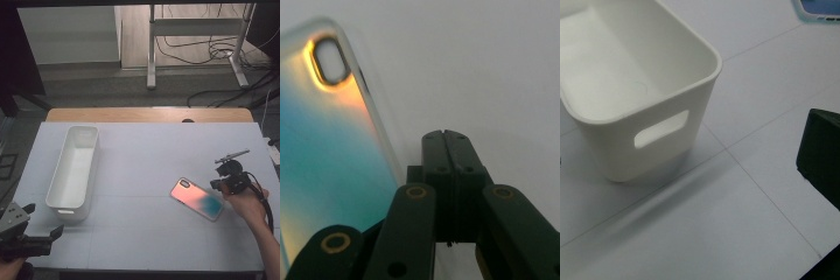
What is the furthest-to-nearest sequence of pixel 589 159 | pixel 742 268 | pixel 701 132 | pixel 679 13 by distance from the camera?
pixel 679 13
pixel 701 132
pixel 589 159
pixel 742 268

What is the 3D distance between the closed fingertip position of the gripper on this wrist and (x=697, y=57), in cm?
8.8

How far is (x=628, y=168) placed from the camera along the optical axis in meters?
0.180

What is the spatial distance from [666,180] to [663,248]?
0.178ft

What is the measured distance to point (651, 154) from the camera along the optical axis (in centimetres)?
18.5

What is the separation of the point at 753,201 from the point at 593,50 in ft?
0.783

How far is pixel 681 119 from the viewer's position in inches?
7.33

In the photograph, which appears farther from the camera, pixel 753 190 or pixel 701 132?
pixel 701 132

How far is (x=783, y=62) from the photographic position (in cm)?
31.1

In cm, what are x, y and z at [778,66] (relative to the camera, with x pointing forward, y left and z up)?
(30.5, -8.8, 8.3)

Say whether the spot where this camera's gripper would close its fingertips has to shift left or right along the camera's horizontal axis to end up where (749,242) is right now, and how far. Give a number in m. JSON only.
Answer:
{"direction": "right", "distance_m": 0.048}

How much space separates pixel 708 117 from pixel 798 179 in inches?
3.78

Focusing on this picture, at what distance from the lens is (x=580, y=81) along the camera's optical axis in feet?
0.837

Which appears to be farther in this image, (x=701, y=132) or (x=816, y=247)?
(x=701, y=132)

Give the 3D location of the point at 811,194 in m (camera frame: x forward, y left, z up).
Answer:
(0.223, -0.090, -0.045)

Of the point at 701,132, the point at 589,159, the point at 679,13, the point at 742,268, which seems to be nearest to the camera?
the point at 742,268

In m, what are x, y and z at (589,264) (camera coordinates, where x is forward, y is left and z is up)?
(0.168, 0.077, -0.088)

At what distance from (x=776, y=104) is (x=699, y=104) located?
0.434 ft

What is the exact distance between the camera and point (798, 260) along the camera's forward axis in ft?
0.633

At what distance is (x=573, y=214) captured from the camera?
18.5cm

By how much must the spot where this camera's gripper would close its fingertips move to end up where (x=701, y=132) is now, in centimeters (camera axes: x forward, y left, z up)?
(13.5, -1.3, 0.3)

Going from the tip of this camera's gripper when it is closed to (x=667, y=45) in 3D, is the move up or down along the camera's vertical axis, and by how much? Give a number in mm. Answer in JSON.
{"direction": "up", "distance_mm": 72}

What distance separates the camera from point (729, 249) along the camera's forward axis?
18.9cm

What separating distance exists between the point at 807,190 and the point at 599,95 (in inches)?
8.36

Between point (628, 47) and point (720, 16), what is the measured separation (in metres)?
0.141

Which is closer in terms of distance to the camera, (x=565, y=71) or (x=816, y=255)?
(x=816, y=255)

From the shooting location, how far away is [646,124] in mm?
145
